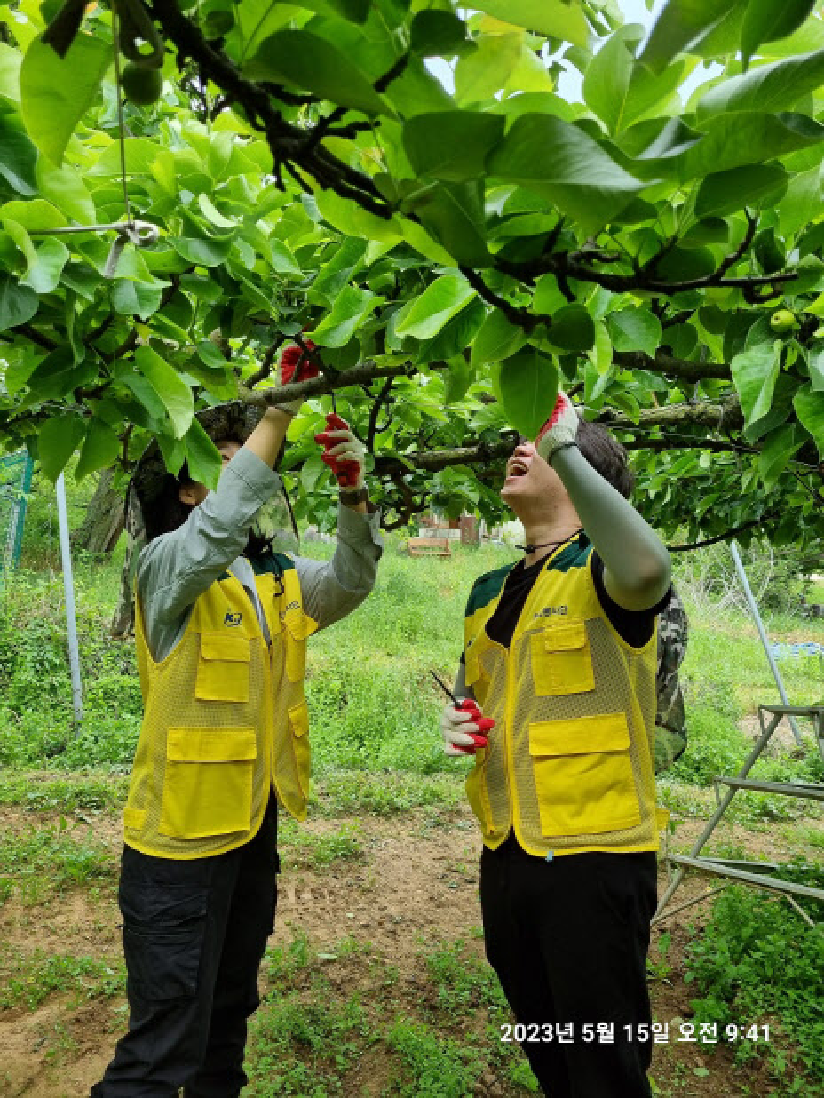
If you measured the yellow safety vest at (563, 716) with a tape, what would you get along its longest side? Give it in m. Use a full sentence.
Physically, the yellow safety vest at (563, 716) is about 0.58 metres in length.
How far away does the man in yellow vest at (221, 748) sit from the point where this was shot? Give it in m. Use a full sentence.
The scene depth at the man in yellow vest at (221, 748) is 2.34 metres.
Please work out how wide the white work glove at (343, 453) is. Give it in m. Use a full sentence.
The white work glove at (343, 453) is roughly 0.10 metres across.
Compute the depth of the yellow safety vest at (563, 716) in camera coordinates. Give it in m. Use a full sentence.
Relative to the camera, the yellow safety vest at (563, 716) sits at a depth of 2.20 metres.
